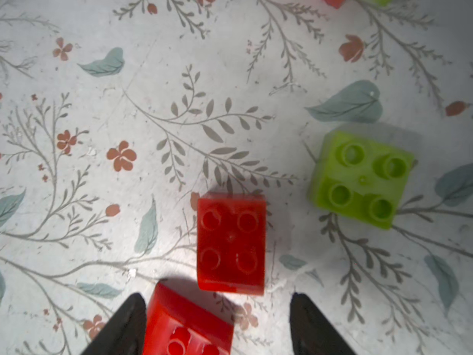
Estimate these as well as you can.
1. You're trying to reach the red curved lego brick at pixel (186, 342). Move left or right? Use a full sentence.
Compared with the jaws, the red curved lego brick at pixel (186, 342) is off to the left.
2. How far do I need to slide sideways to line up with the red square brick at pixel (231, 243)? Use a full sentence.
With respect to the gripper tips, the lateral displacement of the red square brick at pixel (231, 243) is 4 millimetres to the right.
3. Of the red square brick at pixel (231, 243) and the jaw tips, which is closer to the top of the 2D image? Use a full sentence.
The red square brick at pixel (231, 243) is nearer the top of the 2D image than the jaw tips.
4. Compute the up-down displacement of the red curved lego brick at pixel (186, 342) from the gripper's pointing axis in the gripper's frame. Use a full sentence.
On the wrist cam picture, the red curved lego brick at pixel (186, 342) is away from where the fingers aim, vertically, by 36 millimetres down.
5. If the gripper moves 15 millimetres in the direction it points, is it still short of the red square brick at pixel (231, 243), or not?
yes
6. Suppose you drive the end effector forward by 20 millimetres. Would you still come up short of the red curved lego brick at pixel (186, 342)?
no
